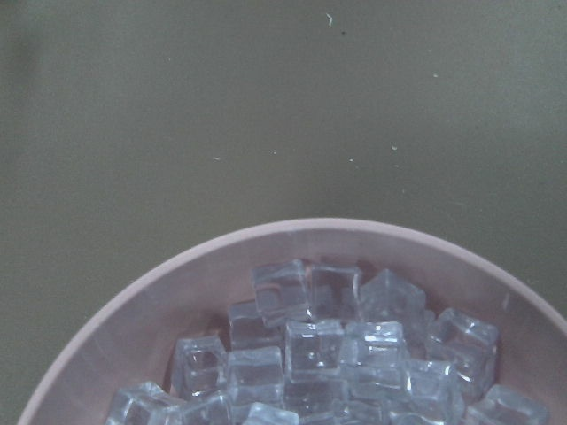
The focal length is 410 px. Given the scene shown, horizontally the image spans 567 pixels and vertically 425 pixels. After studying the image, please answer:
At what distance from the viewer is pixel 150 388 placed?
0.178 meters

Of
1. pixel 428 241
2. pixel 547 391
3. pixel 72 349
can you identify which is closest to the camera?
pixel 72 349

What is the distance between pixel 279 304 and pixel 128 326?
0.200 feet

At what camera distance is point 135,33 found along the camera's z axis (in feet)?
0.795

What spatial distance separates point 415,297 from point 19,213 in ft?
0.698

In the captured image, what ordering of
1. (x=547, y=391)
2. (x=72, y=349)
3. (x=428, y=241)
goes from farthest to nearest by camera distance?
(x=428, y=241) → (x=547, y=391) → (x=72, y=349)

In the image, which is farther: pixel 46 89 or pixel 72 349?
pixel 46 89

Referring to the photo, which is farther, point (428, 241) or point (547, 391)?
point (428, 241)

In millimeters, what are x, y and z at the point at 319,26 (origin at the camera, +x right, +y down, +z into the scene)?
(21, -112, 244)

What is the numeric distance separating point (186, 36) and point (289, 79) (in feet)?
0.216

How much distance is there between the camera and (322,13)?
0.805 feet

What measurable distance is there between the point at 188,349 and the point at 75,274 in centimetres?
8.5

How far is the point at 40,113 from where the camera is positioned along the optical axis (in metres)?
0.235

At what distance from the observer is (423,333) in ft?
0.542

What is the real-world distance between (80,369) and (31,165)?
145 mm

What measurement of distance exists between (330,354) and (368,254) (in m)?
0.043

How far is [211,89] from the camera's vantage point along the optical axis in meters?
0.239

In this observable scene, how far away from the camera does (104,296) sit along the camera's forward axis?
0.224 meters

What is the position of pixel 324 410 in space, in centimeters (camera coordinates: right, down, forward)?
(1.6, 7.8, 16.4)

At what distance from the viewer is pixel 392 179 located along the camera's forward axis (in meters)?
0.234

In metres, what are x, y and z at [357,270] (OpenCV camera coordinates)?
(0.030, 0.023, 0.171)

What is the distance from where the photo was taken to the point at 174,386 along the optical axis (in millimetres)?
182

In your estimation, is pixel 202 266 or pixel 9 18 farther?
pixel 9 18
